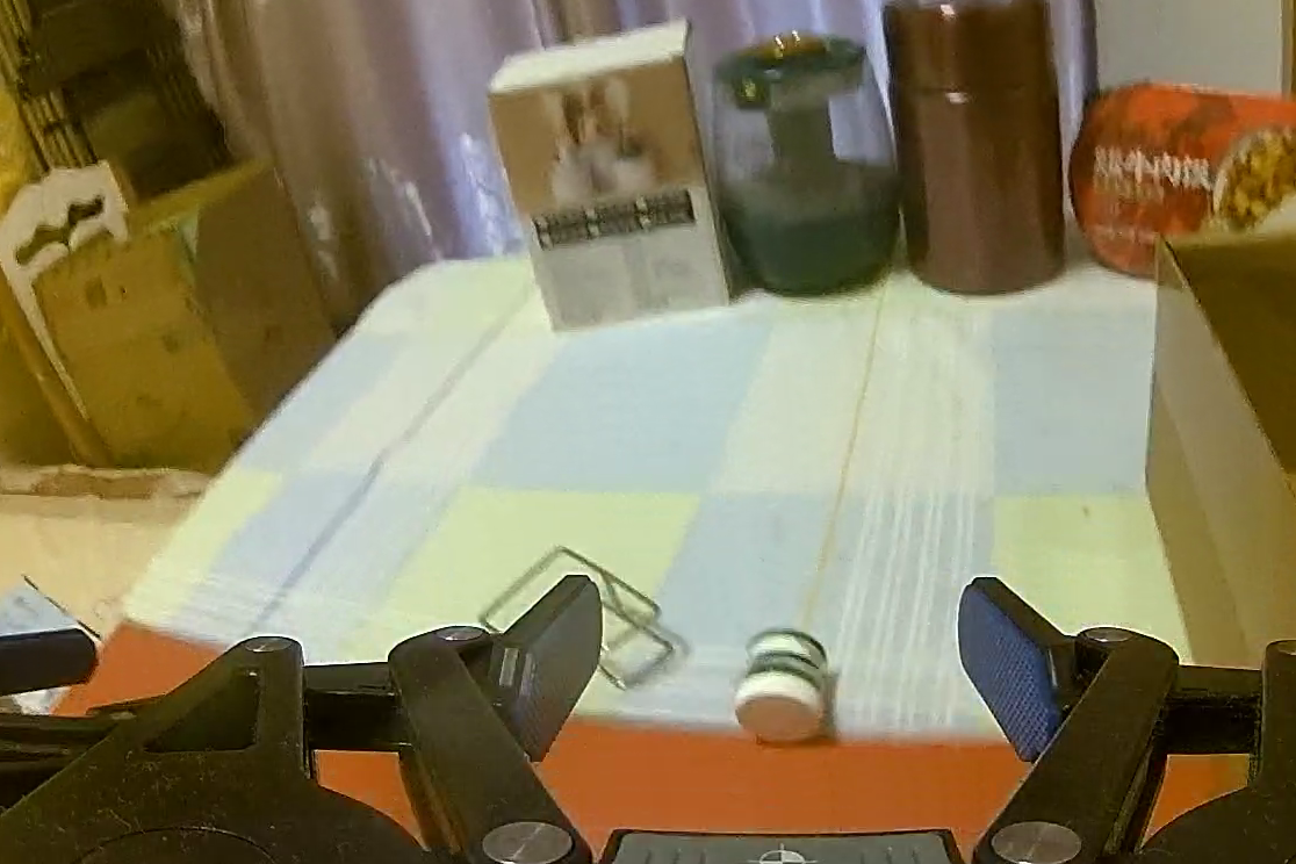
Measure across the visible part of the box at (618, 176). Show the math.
Real size ≈ 13.1 cm
Edge pixels: (512, 194), (705, 162)
Size in pixels = √((705 − 512)² + (194 − 162)²) = 196 px
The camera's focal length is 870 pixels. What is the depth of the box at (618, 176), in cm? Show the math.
Depth = focal length × real size / size in pixels = 870 × 13.1 / 196 = 58.1 cm
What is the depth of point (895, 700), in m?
0.316
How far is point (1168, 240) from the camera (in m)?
0.320
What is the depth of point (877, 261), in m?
0.592
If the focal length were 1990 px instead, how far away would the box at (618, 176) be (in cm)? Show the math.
Depth = focal length × real size / size in pixels = 1990 × 13.1 / 196 = 133.0 cm
